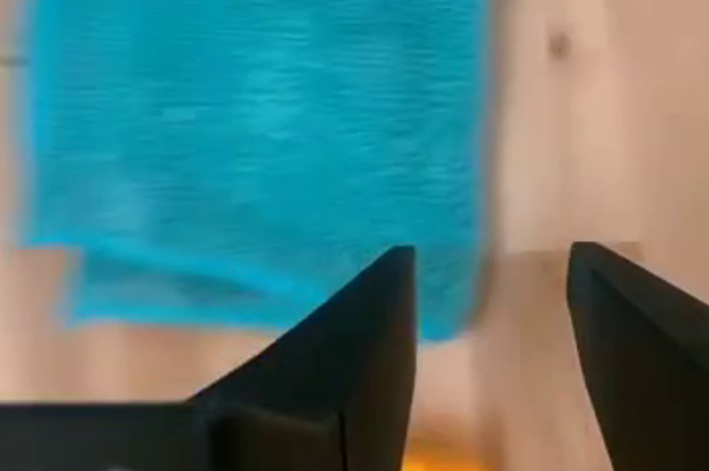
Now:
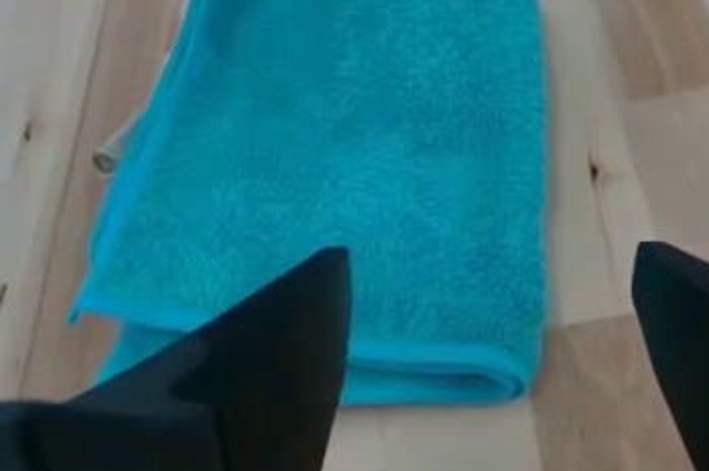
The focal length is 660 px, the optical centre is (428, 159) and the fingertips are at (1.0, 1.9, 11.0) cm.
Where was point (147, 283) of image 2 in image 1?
[79, 208]
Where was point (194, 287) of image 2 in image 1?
[125, 211]
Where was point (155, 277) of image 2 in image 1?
[85, 201]
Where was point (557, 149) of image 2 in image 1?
[510, 8]
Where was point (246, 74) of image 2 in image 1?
out of view
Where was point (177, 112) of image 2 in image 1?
out of view
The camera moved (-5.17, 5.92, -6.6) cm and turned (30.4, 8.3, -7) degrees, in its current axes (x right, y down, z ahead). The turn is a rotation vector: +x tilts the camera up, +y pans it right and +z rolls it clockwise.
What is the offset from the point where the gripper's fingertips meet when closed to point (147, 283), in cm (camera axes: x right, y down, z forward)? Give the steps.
In image 1: (79, 208)
Lens distortion: small
With the camera's turn undone = (79, 208) rotated by (-30.4, -8.3, 7) degrees = (-176, 574)
Disparity in x = -176 − 147 = -323 px
Pixels from centre = -176 − 428 = -604 px
Depth = (focal length × move right − pixels from centre × move ahead) / disparity = (660 × (-5.17) − (-604) × (-6.6)) / (-323) = (-3412.2 − 3986.4) / (-323) = -7398.6 / (-323) = 22.9 cm
Right of the camera = (x − centre x) × depth / focal length = (147 − 428) × 22.9 / 660 = -9.7 cm
Down from the camera = (y − centre y) × depth / focal length = (283 − 159) × 22.9 / 660 = 4.3 cm
Offset = (right, down, depth) − fingertips = (-9.7, 4.3, 22.9) − (1.0, 1.9, 11.0) = (-10.7, 2.4, 11.9) cm
Between the fingers? no
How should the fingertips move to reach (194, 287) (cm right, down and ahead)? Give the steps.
In image 1: (125, 211)
Lens distortion: small
With the camera's turn undone = (125, 211) rotated by (-30.4, -8.3, 7) degrees = (-113, 584)
Disparity in x = -113 − 194 = -307 px
Pixels from centre = -113 − 428 = -541 px
Depth = (focal length × move right − pixels from centre × move ahead) / disparity = (660 × (-5.17) − (-541) × (-6.6)) / (-307) = (-3412.2 − 3570.6) / (-307) = -6982.8 / (-307) = 22.7 cm
Right of the camera = (x − centre x) × depth / focal length = (194 − 428) × 22.7 / 660 = -8.0 cm
Down from the camera = (y − centre y) × depth / focal length = (287 − 159) × 22.7 / 660 = 4.4 cm
Offset = (right, down, depth) − fingertips = (-8.0, 4.4, 22.7) − (1.0, 1.9, 11.0) = (-9.0, 2.5, 11.7) cm
Between the fingers? no
